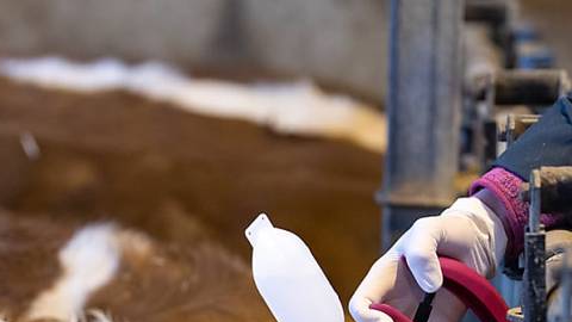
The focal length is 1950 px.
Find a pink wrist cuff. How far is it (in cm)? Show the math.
Location: (511, 206)
Edge pixels: (490, 171), (523, 246)
Span in the image = √((523 - 490)² + (246 - 171)²) = 82 px
Real span ≈ 7.0 cm
Depth = focal length × real span / span in the image = 1950 × 7.0 / 82 = 166.5 cm
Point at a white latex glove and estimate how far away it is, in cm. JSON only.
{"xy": [426, 276], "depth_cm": 159.3}
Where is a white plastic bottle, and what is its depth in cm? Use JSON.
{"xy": [300, 298], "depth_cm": 156.9}
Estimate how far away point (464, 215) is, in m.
1.629
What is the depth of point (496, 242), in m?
1.650
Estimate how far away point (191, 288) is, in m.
2.390
